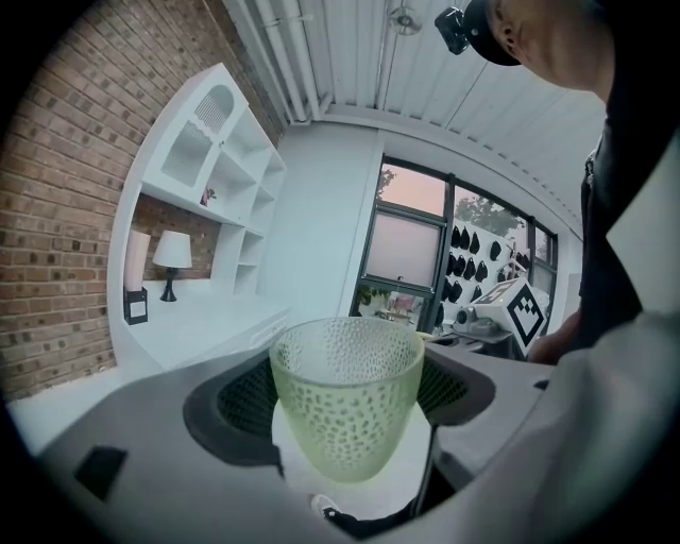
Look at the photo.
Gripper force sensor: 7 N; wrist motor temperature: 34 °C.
What's the camera depth reading for the pale green dimpled cup seen at 346,395? (Unit: centimetres) Just the number. 5
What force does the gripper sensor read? It reads 7 N.
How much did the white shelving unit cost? I can't tell its price from the photo.
Along the viewing direction, how far away is the spot at 355,189? (Unit: centimetres) Just the number. 140
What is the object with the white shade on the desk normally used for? It is a lamp, normally used to light up the space around it.
The spot at 380,158 — depth? (Unit: centimetres) Just the number. 139
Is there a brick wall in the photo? Yes, on the left side.
Does the gap between the lens and the spot at 236,146 exceed 200cm? no
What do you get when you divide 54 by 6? Dividing 54 by 6 gives 9.
